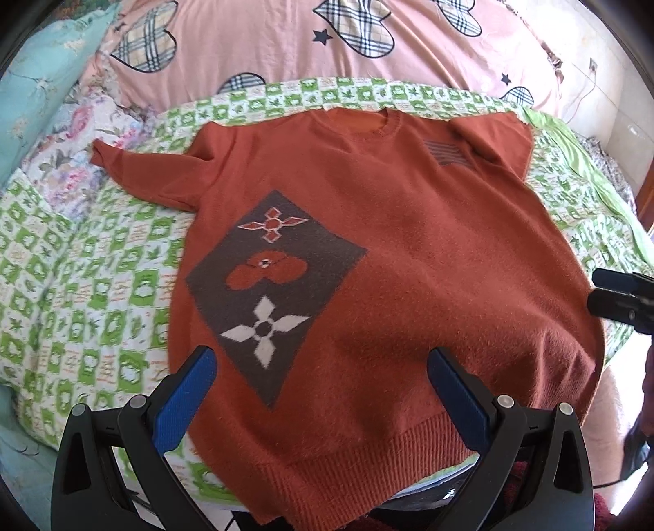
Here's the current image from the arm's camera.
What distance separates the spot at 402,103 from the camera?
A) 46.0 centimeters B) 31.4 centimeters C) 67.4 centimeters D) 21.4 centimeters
A
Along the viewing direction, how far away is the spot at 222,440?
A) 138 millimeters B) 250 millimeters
A
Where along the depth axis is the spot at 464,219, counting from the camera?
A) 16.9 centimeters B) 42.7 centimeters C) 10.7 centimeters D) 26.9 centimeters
D
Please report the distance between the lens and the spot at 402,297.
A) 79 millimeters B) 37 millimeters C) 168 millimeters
C
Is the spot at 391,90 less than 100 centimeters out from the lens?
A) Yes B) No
A
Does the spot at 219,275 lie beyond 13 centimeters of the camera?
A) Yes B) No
A
